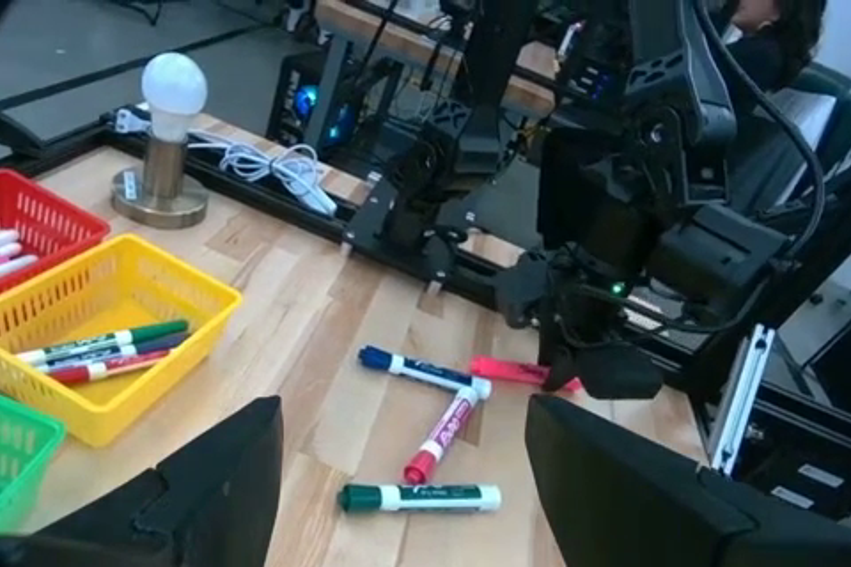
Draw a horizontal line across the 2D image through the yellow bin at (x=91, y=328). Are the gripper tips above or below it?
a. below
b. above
a
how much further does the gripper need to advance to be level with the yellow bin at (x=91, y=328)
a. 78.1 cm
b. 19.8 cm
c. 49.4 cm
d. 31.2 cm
d
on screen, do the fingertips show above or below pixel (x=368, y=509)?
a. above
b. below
a
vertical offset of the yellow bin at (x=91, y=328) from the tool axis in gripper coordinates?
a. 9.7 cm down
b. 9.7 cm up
a
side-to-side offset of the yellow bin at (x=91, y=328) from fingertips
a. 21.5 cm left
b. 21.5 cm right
a
